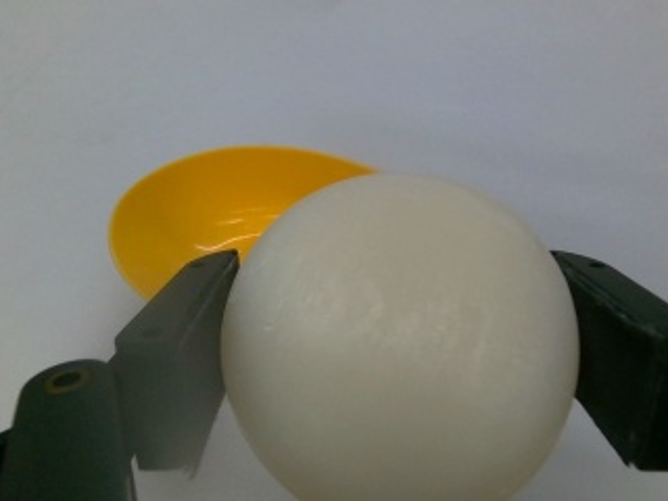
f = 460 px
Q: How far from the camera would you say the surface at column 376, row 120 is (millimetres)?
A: Depth: 247 mm.
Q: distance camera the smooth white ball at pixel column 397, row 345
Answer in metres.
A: 0.070 m from the camera.
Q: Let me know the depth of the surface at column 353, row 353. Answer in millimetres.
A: 70 mm from the camera.
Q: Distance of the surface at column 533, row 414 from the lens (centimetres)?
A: 6.9 cm or so.
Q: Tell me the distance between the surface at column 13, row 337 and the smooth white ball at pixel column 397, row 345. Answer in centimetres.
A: 21.9 cm or so.
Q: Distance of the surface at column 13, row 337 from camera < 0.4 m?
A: yes
